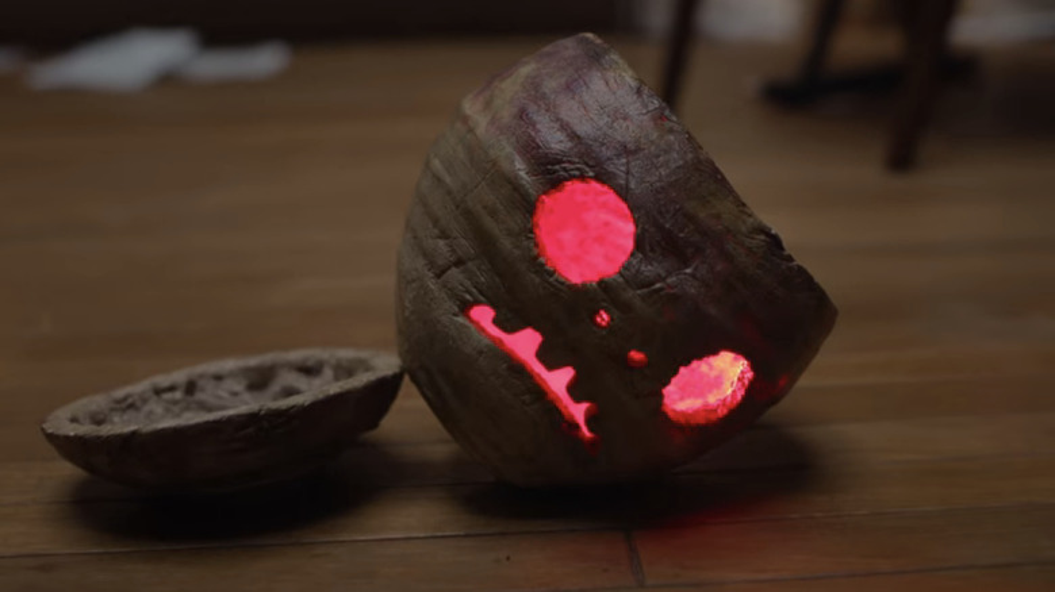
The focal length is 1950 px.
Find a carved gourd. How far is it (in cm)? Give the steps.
Location: (591, 283)
Opposite edges: (470, 96), (705, 449)
Apparent size = sqrt((705 - 470)^2 + (449 - 96)^2) = 424 px
True size ≈ 13.5 cm
Depth = focal length * true size / apparent size = 1950 * 13.5 / 424 = 62.1 cm
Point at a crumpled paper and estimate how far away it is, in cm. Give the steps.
Location: (154, 61)
Opposite edges: (30, 69), (290, 53)
Apparent size = sqrt((290 - 30)^2 + (69 - 53)^2) = 260 px
True size ≈ 20.2 cm
Depth = focal length * true size / apparent size = 1950 * 20.2 / 260 = 151.5 cm
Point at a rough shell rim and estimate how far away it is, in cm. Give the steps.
Location: (222, 368)
Opposite edges: (41, 425), (398, 360)
Apparent size = sqrt((398 - 41)^2 + (425 - 360)^2) = 363 px
True size ≈ 12.3 cm
Depth = focal length * true size / apparent size = 1950 * 12.3 / 363 = 66.1 cm
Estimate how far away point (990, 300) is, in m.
0.868
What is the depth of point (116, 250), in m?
0.983
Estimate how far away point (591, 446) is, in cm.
63.0
